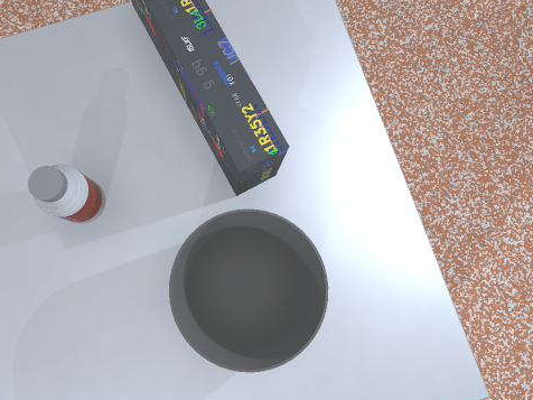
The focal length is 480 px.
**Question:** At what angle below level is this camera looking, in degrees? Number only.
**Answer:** 80

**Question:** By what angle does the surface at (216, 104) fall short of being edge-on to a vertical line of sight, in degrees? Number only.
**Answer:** 90

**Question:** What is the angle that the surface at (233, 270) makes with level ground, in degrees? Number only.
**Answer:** 0

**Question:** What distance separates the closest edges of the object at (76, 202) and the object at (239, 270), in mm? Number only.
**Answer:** 105

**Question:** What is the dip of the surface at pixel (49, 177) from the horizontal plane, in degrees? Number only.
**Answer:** 0

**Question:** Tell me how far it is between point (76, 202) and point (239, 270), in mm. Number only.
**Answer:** 178

